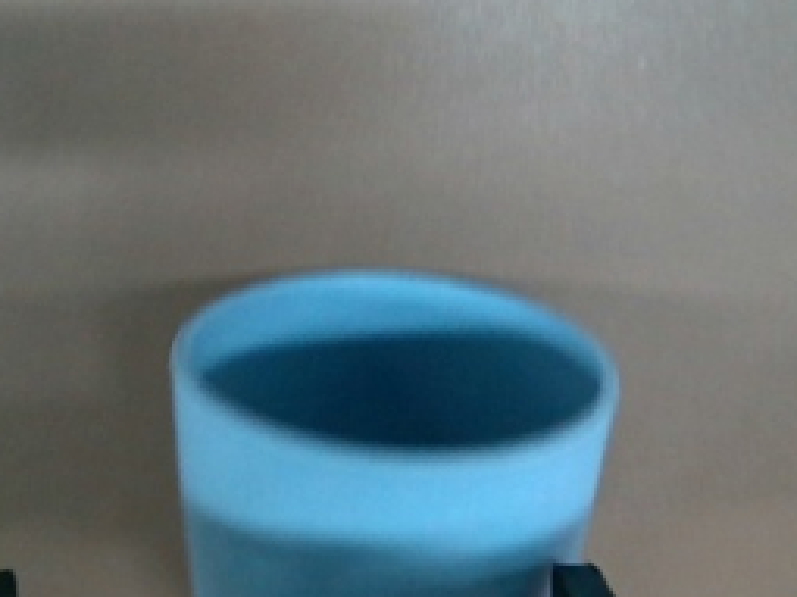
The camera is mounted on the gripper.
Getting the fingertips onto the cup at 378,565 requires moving 1.6 centimeters to the right, 1.3 centimeters up and 2.1 centimeters back.
